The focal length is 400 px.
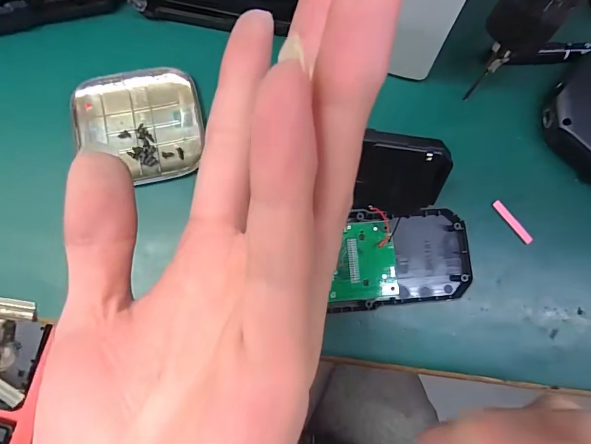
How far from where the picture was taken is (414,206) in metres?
0.220

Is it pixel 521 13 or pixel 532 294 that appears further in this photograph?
pixel 532 294

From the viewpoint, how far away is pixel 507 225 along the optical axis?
23.7 cm

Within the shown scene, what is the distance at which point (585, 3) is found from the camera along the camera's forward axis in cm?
25.9

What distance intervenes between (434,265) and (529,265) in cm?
5.9

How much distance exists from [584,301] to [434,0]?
0.635 feet

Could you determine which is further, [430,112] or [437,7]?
[430,112]

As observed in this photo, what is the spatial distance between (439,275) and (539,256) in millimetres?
64

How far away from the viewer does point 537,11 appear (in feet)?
0.612

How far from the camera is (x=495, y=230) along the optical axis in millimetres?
236

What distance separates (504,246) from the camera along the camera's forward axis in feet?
0.770

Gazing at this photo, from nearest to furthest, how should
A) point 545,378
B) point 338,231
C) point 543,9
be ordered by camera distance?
point 338,231 → point 543,9 → point 545,378

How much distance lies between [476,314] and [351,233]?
0.090 meters

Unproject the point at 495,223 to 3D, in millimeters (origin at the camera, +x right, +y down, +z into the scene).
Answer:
(124, 1, 237)

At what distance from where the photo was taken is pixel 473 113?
24.7 centimetres

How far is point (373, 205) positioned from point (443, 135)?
0.242 feet

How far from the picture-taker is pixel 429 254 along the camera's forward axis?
0.235m

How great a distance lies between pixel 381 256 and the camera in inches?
8.98

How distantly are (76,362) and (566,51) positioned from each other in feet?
1.009

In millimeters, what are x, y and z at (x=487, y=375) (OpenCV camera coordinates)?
(113, 90, 224)

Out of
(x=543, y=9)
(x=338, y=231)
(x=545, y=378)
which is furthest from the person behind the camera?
(x=545, y=378)

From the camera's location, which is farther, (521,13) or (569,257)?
(569,257)

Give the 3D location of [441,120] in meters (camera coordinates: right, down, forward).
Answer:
(0.095, -0.065, 0.252)
